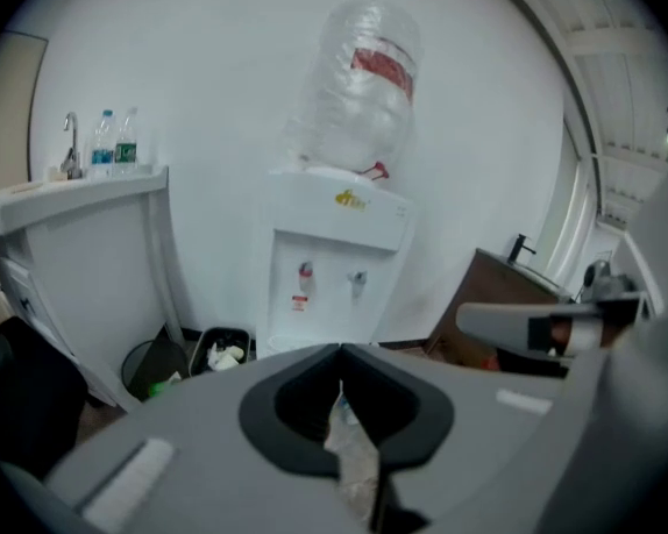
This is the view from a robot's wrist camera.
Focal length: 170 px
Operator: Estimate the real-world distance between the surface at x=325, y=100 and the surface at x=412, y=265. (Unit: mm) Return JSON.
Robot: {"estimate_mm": 666}
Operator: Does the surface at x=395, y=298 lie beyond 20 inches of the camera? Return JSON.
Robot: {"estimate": true}
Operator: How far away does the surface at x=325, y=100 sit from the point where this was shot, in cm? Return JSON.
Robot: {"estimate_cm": 25.3}
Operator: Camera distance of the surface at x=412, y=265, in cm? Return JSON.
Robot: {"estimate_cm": 72.2}
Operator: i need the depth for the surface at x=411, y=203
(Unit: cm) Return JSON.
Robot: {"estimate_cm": 30.0}
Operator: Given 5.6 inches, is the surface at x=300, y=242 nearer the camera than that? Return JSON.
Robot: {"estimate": false}
